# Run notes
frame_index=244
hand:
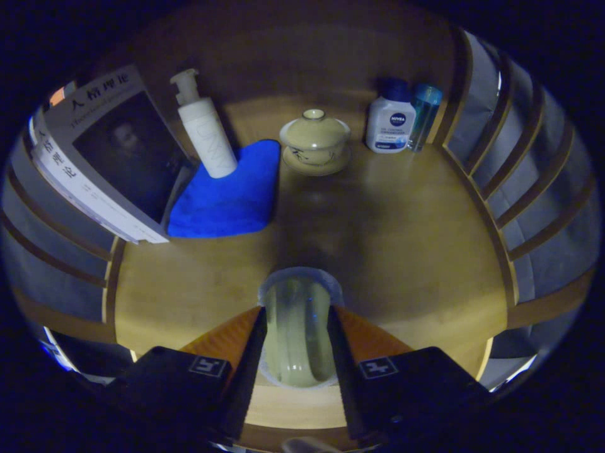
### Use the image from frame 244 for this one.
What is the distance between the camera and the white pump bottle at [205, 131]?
Around 20.0cm.

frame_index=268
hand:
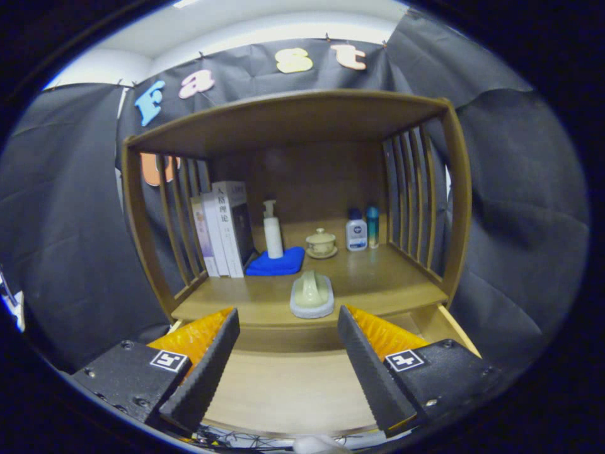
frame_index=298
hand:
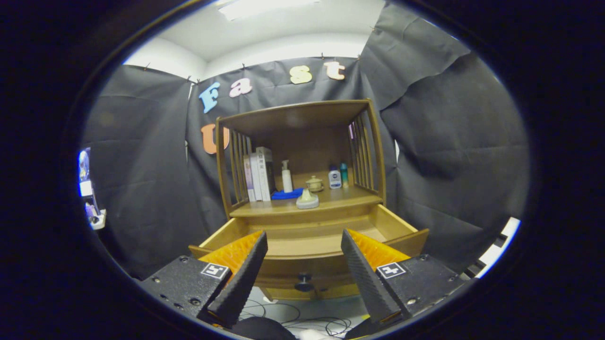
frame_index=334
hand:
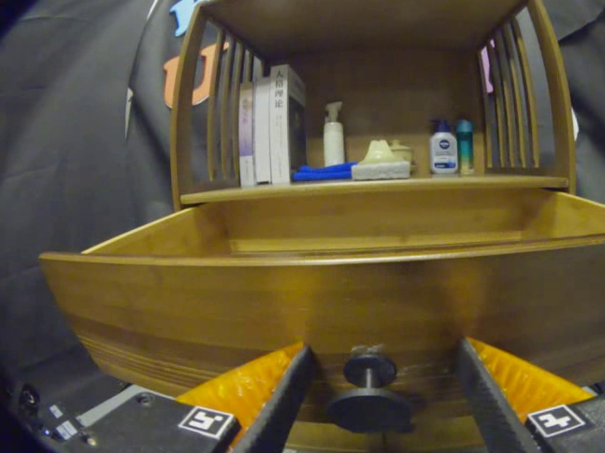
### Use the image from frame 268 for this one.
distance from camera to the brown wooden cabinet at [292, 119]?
34.7cm, roughly.

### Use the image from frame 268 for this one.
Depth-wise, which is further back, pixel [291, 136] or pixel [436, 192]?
That's pixel [436, 192].

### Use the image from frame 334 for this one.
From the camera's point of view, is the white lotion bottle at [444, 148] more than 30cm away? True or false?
True

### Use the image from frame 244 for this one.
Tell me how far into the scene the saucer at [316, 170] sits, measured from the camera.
Somewhere near 23.3cm.

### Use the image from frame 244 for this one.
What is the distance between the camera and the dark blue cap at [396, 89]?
16.4cm, roughly.

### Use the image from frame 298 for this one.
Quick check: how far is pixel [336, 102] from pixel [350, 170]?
Roughly 44.7cm in a straight line.

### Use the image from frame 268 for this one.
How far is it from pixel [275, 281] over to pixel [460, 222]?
Estimated: 39.9cm.

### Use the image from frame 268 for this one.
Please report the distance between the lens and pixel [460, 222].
Looks like 25.6cm.

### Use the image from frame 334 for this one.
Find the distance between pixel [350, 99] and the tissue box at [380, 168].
Looks like 40.8cm.

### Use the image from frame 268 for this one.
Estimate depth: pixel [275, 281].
Depth: 44.1cm.

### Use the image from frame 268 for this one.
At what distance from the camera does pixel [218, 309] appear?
Depth: 32.9cm.

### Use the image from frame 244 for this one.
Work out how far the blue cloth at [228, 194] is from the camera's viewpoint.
21.4cm, roughly.

